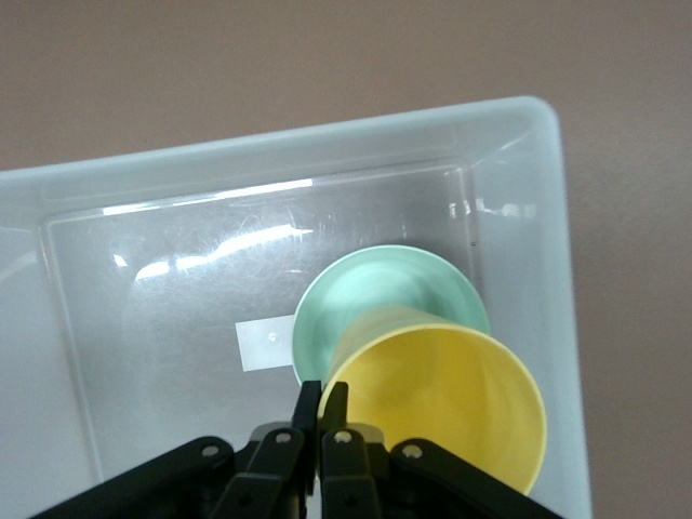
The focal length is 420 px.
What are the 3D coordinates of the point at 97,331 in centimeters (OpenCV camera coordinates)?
(-17.5, 4.7, 29.0)

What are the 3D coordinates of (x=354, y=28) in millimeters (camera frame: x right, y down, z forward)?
(3, -155, 274)

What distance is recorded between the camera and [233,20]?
272mm

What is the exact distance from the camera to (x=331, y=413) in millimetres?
136

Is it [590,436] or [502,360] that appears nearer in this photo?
[502,360]

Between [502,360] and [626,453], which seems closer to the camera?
[502,360]

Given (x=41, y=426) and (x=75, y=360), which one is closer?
(x=41, y=426)

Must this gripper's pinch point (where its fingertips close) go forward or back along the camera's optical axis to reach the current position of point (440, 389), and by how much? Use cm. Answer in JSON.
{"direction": "forward", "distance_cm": 5.3}

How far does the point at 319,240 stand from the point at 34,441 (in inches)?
8.65

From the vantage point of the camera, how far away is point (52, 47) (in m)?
0.271

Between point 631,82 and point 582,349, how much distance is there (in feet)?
0.609

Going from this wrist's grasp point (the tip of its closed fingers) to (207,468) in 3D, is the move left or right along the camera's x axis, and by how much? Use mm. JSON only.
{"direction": "left", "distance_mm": 25}

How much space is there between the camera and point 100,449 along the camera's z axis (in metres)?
0.299

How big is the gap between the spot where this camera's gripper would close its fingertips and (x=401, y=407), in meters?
0.072

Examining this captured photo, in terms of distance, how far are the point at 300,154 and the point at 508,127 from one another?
0.342 feet

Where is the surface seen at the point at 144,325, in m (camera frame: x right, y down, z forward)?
(-0.143, 0.043, 0.290)

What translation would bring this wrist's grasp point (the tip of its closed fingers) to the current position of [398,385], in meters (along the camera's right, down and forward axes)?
(0.037, 0.004, 0.063)

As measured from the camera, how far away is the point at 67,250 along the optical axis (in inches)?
11.16

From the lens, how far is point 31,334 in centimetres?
26.7

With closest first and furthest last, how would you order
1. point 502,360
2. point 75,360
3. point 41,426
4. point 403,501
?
point 403,501 < point 502,360 < point 41,426 < point 75,360

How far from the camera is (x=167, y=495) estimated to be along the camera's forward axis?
9.6 centimetres

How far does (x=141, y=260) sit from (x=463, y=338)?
218mm

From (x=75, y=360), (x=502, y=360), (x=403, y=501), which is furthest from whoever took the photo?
(x=75, y=360)

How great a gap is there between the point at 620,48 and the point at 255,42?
9.55 inches

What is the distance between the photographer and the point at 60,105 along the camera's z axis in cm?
27.4

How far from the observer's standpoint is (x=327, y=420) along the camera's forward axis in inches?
5.24

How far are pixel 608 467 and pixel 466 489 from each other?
28.3cm
